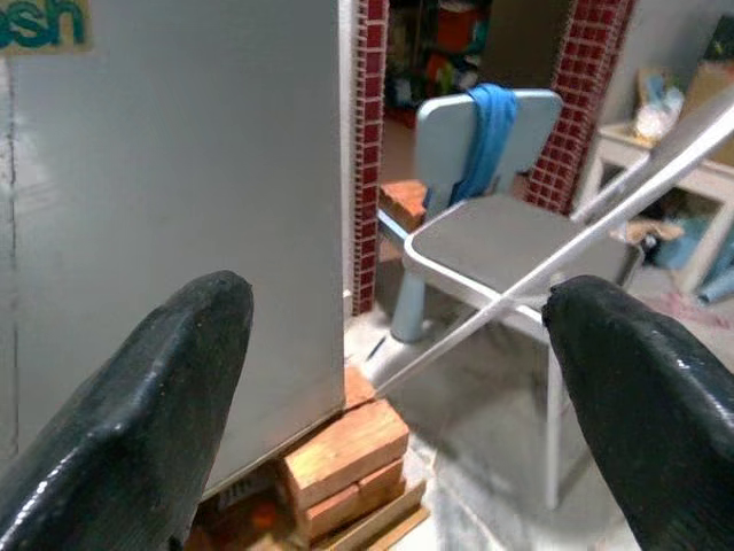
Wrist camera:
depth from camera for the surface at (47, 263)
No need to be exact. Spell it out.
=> thirty-nine centimetres
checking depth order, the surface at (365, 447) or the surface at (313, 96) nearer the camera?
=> the surface at (313, 96)
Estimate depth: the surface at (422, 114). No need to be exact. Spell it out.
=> eighty-nine centimetres
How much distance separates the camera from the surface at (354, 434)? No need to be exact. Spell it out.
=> seventy-nine centimetres
